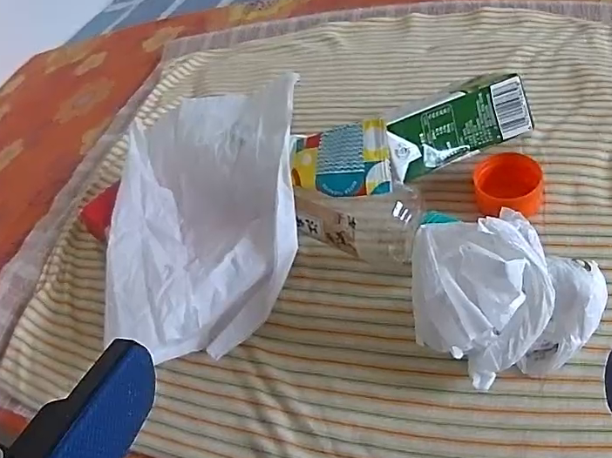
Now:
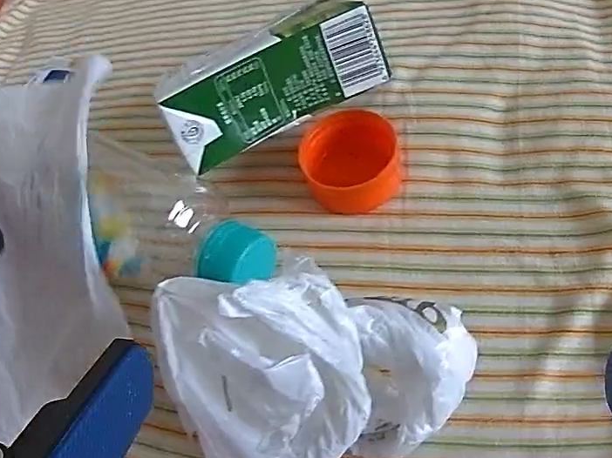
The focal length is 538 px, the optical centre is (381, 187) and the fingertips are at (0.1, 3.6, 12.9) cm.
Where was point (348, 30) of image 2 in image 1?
[507, 92]
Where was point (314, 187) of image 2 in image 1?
[483, 200]
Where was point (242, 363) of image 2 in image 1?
[487, 263]
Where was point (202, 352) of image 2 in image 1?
[458, 260]
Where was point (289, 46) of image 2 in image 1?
[469, 99]
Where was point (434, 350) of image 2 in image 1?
[586, 280]
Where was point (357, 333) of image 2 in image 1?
[545, 260]
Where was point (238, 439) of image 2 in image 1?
[478, 315]
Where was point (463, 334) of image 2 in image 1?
[600, 277]
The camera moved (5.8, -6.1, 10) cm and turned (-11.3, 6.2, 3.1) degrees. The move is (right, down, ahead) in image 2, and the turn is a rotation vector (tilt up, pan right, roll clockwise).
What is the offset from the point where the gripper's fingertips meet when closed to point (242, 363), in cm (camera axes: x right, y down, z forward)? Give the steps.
Match in image 1: (487, 263)
Lens distortion: noticeable, but triangulation still works here
Without the rotation = (487, 263) rotated by (11.3, -6.2, -3.1) degrees = (428, 152)
Disparity in y = 152 - 363 = -211 px
Pixels from centre = 152 - 187 = -35 px
Depth = (focal length · move down - pixels from centre · move ahead) / disparity = (538 · (-6.1) - (-35) · 10) / (-211) = (-3281.8 - (-350)) / (-211) = -2931.8 / (-211) = 13.9 cm
Right of the camera ≈ -3.8 cm
Down from the camera ≈ 4.9 cm
Offset = (right, down, depth) - fingertips = (-3.8, 4.9, 13.9) - (0.1, 3.6, 12.9) = (-3.9, 1.3, 1.0) cm
Between the fingers? maybe
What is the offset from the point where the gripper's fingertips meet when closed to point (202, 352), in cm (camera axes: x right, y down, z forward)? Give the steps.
Match in image 1: (458, 260)
Lens distortion: noticeable, but triangulation still works here
Without the rotation = (458, 260) rotated by (11.3, -6.2, -3.1) degrees = (400, 151)
Disparity in y = 151 - 352 = -201 px
Pixels from centre = 151 - 187 = -36 px
Depth = (focal length · move down - pixels from centre · move ahead) / disparity = (538 · (-6.1) - (-36) · 10) / (-201) = (-3281.8 - (-360)) / (-201) = -2921.8 / (-201) = 14.5 cm
Right of the camera ≈ -5.2 cm
Down from the camera ≈ 4.8 cm
Offset = (right, down, depth) - fingertips = (-5.2, 4.8, 14.5) - (0.1, 3.6, 12.9) = (-5.3, 1.2, 1.6) cm
Between the fingers? no
